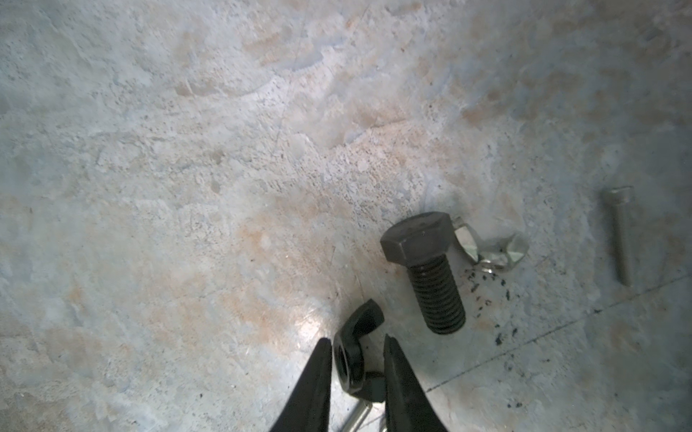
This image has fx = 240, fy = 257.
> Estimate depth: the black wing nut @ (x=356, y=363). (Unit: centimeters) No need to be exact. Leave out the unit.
10
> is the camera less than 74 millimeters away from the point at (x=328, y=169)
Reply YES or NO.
NO
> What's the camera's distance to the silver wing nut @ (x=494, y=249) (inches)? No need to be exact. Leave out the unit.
4
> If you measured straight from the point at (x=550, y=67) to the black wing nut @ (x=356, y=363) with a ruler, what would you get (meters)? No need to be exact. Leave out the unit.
0.13
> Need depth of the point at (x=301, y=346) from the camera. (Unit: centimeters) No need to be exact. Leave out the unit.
11
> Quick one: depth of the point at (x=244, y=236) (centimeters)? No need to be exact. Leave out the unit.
11
